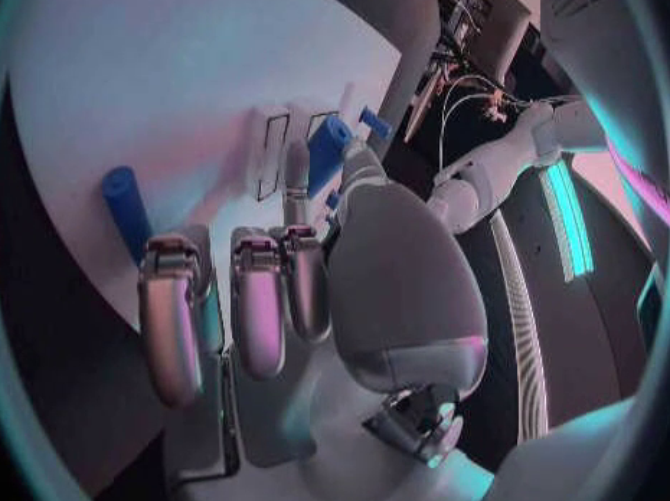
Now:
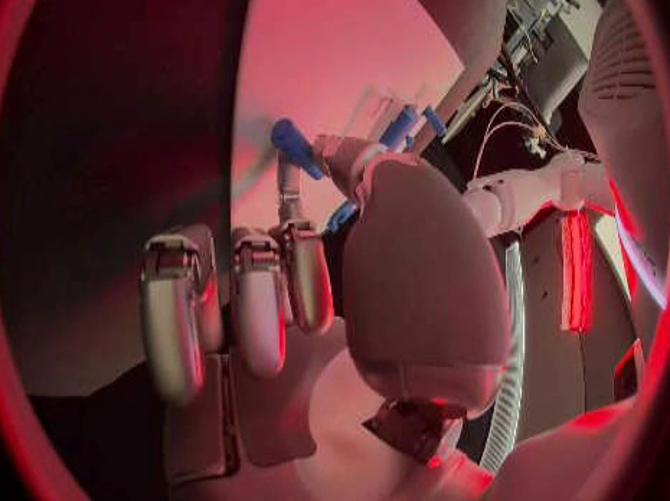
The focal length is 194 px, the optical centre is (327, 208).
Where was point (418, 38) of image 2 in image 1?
[310, 25]
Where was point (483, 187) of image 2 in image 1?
[451, 177]
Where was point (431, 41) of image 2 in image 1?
[336, 25]
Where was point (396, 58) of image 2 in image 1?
[282, 62]
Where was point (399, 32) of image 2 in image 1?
[269, 24]
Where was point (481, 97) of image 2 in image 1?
[433, 84]
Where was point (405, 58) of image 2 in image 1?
[299, 58]
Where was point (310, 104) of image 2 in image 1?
[159, 173]
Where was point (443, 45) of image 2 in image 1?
[358, 29]
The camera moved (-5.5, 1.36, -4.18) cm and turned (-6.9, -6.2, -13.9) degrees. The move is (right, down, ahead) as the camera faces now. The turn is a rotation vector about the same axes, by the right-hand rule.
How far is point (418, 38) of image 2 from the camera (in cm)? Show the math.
Match in image 1: (310, 25)
Lens distortion: too large to triangulate
Depth by eye ≈ 13.2 cm
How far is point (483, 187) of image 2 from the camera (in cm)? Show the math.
Match in image 1: (451, 177)
Lens distortion: too large to triangulate
Depth by eye ≈ 35.4 cm
